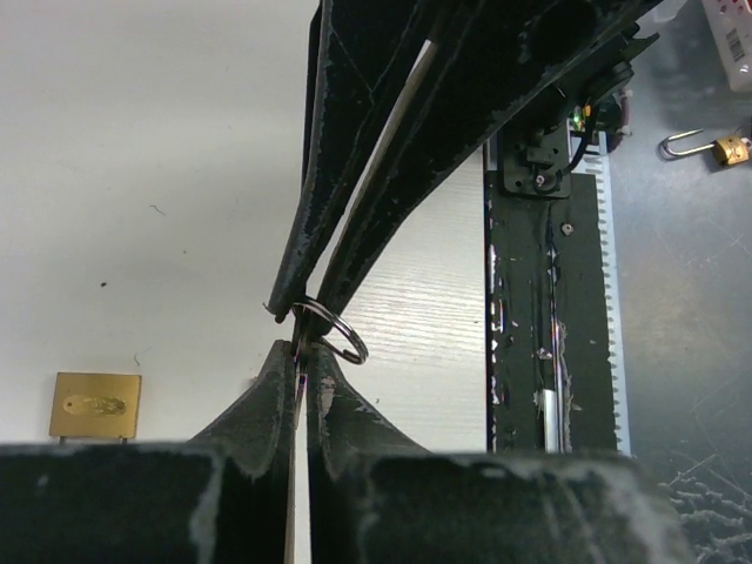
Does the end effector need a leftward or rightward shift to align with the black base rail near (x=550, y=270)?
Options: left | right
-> right
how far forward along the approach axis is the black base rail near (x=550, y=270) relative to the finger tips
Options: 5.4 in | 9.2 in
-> 9.2 in
